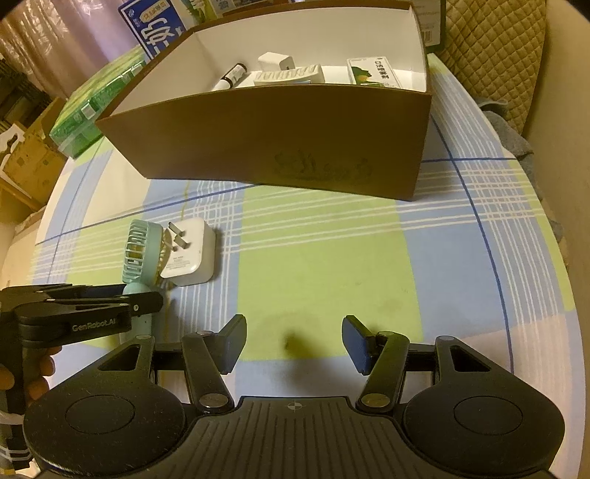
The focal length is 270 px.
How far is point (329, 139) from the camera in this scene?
192 mm

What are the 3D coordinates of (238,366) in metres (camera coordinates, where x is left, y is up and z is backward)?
(0.046, -0.090, -0.207)

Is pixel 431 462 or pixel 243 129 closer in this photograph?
pixel 431 462

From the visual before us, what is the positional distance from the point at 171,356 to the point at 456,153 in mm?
303

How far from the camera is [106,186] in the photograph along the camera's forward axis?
363 millimetres

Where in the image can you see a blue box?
(155, 26)

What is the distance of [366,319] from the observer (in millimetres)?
201

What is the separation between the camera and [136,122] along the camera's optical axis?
0.220 m

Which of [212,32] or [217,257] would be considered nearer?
[217,257]

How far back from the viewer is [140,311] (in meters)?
0.203

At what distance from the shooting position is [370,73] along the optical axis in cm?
27.7

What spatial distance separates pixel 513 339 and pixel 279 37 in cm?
46.4

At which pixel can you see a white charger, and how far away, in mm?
(274, 61), 319 mm

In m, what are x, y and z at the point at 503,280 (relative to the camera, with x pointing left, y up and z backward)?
(-0.175, -0.022, -0.181)

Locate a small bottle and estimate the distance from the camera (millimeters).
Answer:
[232, 75], 362 millimeters

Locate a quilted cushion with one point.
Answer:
(494, 48)

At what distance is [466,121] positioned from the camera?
25.8 centimetres

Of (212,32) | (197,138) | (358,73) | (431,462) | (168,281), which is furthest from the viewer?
(212,32)

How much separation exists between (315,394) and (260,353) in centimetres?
5.4

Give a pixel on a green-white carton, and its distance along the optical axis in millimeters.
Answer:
(372,72), 276 millimeters

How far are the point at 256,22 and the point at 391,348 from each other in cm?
43.7

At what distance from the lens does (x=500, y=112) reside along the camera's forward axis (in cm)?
46.3

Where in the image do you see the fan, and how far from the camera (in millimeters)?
(138, 251), 219 millimeters
